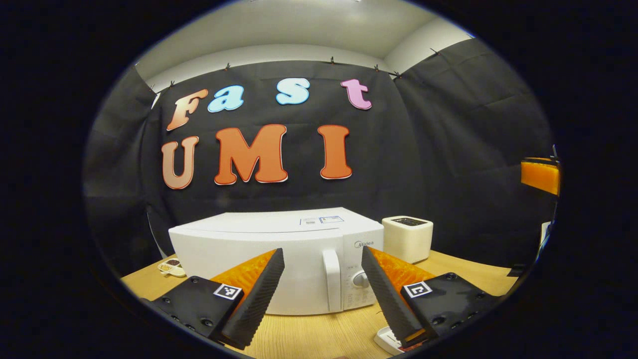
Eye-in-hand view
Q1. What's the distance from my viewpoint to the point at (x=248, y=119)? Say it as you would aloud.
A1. Twenty-eight inches

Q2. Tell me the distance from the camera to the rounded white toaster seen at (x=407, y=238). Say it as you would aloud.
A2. Seventeen inches

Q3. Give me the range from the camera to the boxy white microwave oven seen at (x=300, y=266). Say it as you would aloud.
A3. Nine inches

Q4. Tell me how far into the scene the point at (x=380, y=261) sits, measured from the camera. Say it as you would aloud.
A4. Five inches

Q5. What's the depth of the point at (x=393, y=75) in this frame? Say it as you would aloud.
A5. Thirty-nine inches

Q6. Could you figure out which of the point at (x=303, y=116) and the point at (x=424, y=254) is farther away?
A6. The point at (x=303, y=116)

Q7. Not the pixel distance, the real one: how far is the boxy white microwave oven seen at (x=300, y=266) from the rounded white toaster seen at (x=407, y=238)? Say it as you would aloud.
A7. Fifteen inches

